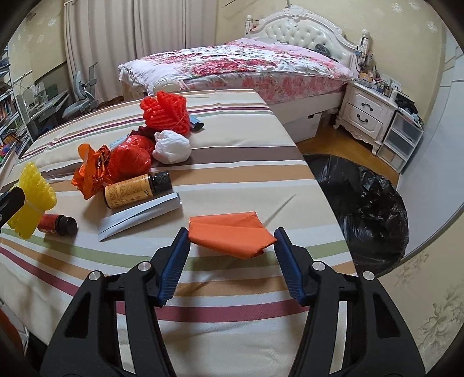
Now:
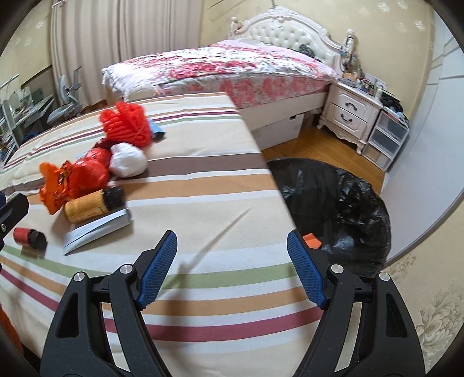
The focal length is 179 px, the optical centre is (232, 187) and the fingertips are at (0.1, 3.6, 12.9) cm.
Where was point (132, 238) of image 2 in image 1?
[182, 222]
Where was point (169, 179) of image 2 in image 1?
[215, 166]
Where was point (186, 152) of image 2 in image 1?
[228, 143]
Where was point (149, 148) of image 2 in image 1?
[189, 137]
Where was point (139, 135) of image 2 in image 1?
[179, 124]
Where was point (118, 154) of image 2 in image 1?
[164, 140]
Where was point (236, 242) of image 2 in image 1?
[284, 223]
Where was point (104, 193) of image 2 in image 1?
[150, 178]
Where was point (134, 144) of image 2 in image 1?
[176, 132]
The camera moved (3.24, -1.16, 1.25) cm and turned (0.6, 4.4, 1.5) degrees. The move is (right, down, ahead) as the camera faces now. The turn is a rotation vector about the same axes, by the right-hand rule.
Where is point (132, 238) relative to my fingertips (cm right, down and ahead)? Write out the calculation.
In image 1: (182, 222)
Lens distortion: too large to triangulate
Estimated depth ≈ 13.2 cm
Right of the camera ≈ -8.6 cm
Down from the camera ≈ 4.4 cm
From the fingertips = (right, down, depth) - fingertips = (-8.6, 4.4, 13.2) - (0.1, 3.6, 12.9) = (-8.7, 0.8, 0.3) cm
Between the fingers? no
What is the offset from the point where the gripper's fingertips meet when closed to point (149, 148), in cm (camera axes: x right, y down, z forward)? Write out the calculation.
In image 1: (189, 137)
Lens distortion: too large to triangulate
Estimated depth ≈ 21.7 cm
Right of the camera ≈ -11.1 cm
Down from the camera ≈ -5.2 cm
From the fingertips = (right, down, depth) - fingertips = (-11.1, -5.2, 21.7) - (0.1, 3.6, 12.9) = (-11.2, -8.8, 8.8) cm
Between the fingers? no
